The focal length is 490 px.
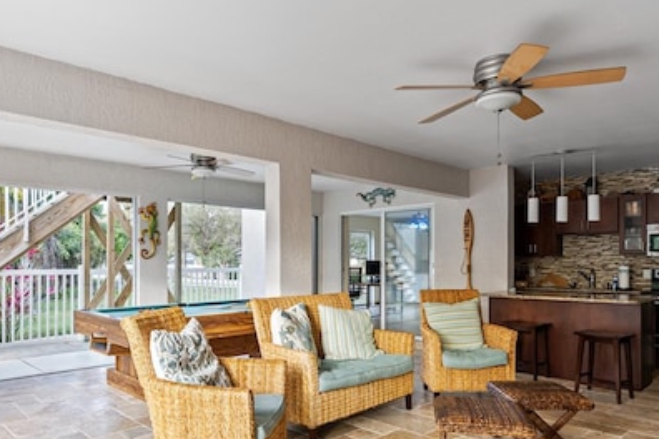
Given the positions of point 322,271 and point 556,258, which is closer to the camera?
point 556,258

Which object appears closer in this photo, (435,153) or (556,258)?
(435,153)

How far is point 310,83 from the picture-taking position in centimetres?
359

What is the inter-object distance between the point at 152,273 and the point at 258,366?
3745 millimetres

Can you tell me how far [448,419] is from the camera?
2654 mm

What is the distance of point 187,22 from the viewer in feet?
8.71

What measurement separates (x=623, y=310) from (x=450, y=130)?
2458mm

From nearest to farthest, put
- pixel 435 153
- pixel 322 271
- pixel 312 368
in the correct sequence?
pixel 312 368, pixel 435 153, pixel 322 271

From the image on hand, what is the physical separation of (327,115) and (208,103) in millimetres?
1034

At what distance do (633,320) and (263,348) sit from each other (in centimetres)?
367

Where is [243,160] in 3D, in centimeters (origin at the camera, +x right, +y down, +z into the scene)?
(-75, -50, 424)

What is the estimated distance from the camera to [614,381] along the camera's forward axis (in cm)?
478

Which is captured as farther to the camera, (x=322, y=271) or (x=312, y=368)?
(x=322, y=271)

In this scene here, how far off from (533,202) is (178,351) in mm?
4556

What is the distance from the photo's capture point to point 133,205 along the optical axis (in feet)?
20.5

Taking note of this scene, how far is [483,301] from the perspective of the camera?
6594mm

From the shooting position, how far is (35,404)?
3981 millimetres

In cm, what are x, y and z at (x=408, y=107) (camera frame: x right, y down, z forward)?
(64, -91, 415)

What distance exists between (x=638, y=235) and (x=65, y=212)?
7987mm

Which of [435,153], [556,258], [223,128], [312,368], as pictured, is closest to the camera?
[312,368]

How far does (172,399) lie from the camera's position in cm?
232

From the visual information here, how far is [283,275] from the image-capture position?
4.35m

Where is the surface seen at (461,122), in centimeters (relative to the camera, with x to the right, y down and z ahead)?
(119, -87, 462)
